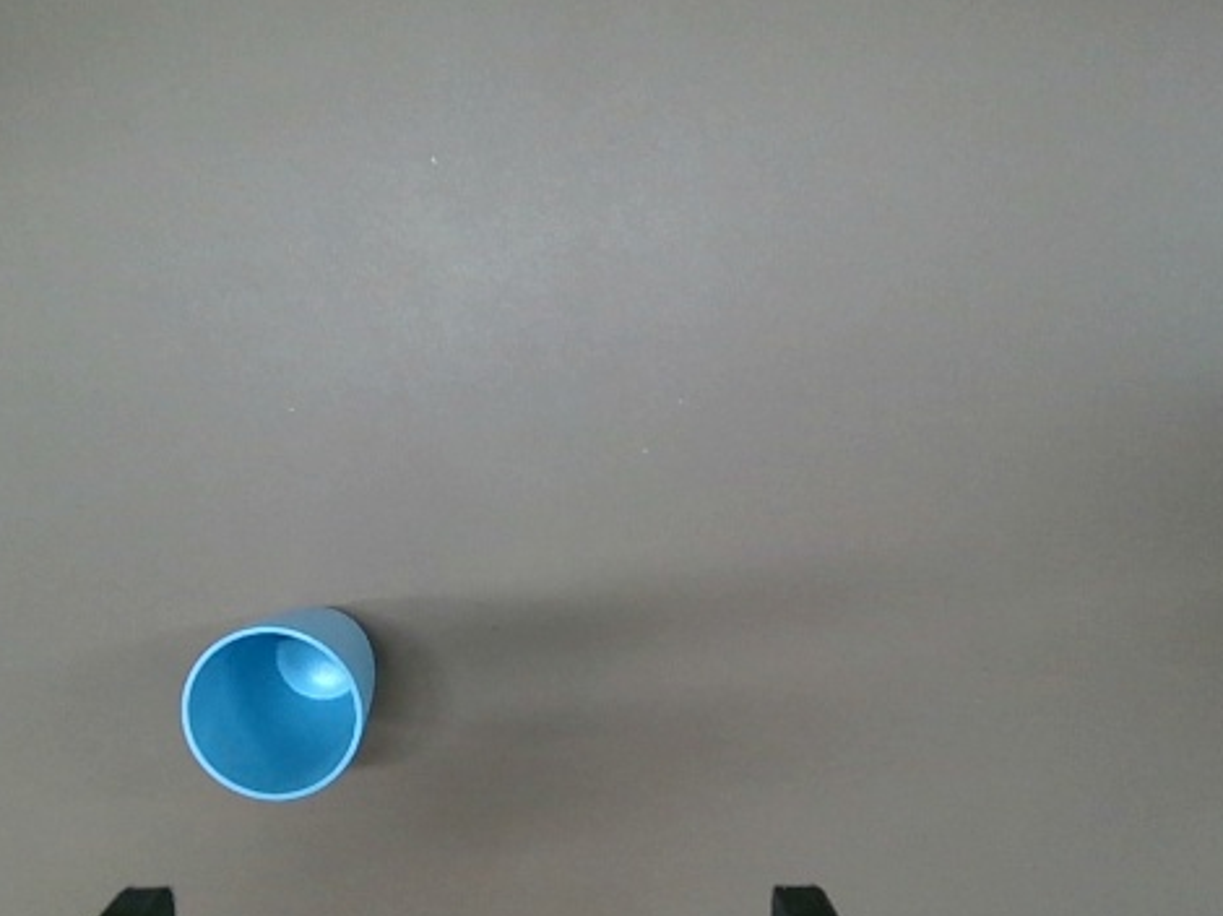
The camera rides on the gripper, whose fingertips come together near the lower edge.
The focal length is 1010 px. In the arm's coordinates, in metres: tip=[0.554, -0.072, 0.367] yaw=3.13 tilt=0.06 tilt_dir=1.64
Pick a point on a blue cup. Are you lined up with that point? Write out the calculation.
Blue cup: at (277, 698)
Where the gripper would land: (519, 536)
Gap right in the image: about -0.128 m
Gap up in the image: about -0.078 m
Image right, in the arm's axes = (cos(yaw), sin(yaw)) = (cos(3.13), sin(3.13)) = (-1.000, 0.012)
Image up, in the arm's axes = (-sin(yaw), cos(yaw)) = (-0.012, -1.000)
Move = gap right * image right + gap up * image up = -0.128 * (-1.000, 0.012) + (-0.078) * (-0.012, -1.000) = (0.129, 0.076) m
Goal = tip + move = (0.554, -0.072) + (0.129, 0.076) = (0.683, 0.004) m
Length of the move = sqrt(0.129^2 + 0.076^2) = 0.150 m
Lined up (within 0.02 m)? 0.150 >= 0.02, so no
